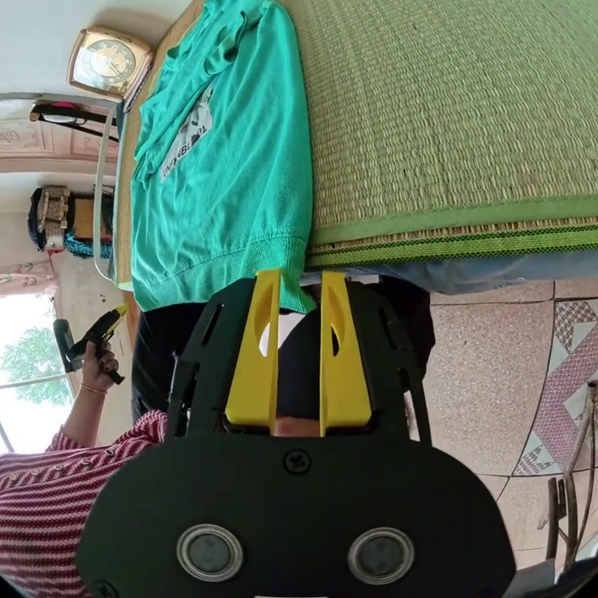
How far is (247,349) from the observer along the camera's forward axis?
7.9cm

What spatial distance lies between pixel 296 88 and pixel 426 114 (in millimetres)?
131

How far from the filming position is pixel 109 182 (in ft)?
4.965

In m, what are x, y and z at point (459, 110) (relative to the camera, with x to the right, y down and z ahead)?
(0.109, -0.123, 0.104)

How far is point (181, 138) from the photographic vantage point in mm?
338

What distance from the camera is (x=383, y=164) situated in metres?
0.145

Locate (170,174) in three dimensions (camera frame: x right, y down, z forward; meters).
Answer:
(-0.242, -0.227, 0.364)

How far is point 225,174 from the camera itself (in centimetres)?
25.5

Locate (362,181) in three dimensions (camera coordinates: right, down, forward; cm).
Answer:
(4.7, -8.5, 15.6)

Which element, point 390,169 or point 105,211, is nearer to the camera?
point 390,169

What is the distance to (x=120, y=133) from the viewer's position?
2.426 feet

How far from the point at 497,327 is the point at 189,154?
784mm

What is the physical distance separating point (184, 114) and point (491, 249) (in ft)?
1.625

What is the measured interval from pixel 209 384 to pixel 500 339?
0.700 metres

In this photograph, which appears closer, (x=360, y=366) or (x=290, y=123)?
(x=360, y=366)

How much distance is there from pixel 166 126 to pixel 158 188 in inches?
5.57

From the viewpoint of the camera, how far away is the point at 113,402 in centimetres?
218.6

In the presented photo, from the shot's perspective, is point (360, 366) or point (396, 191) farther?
point (396, 191)

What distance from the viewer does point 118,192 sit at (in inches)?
28.77

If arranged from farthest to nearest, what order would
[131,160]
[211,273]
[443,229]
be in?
1. [131,160]
2. [211,273]
3. [443,229]

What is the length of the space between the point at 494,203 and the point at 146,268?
507mm

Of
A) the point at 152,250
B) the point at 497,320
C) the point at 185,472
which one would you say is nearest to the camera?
the point at 185,472

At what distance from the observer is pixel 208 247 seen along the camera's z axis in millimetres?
274
